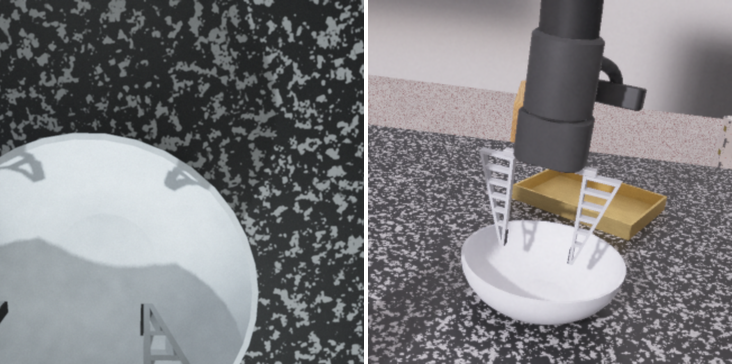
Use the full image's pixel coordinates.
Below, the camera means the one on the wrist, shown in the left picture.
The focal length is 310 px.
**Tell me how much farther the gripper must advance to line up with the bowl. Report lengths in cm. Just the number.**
5.1

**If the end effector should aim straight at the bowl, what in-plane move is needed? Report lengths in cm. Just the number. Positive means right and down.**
+0.1, -0.2

